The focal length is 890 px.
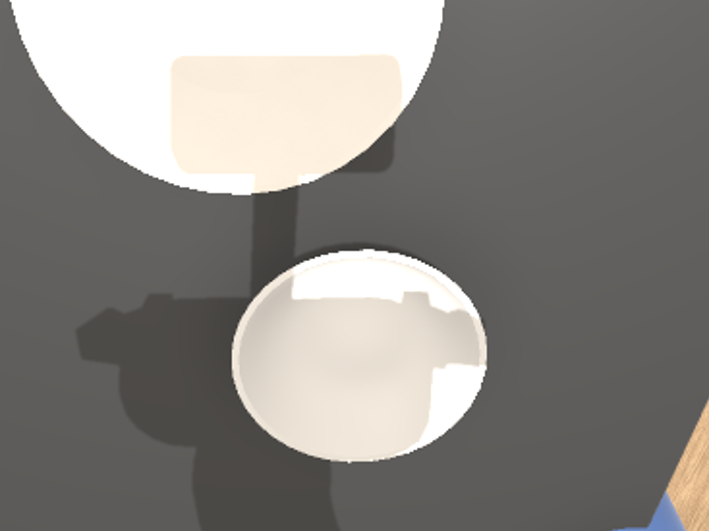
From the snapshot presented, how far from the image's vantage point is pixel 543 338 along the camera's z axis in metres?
0.40

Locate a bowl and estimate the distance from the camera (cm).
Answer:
(358, 356), 39.8 cm

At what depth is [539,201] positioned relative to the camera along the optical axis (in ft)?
1.22

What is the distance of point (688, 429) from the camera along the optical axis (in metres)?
0.43

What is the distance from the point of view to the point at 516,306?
394mm

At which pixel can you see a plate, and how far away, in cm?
(226, 4), 32.4 cm

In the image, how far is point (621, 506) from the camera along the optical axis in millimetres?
455

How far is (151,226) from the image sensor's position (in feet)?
1.21

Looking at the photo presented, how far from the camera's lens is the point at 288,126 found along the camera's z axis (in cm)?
33.8

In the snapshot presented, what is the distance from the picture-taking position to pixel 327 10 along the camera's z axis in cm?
32.6
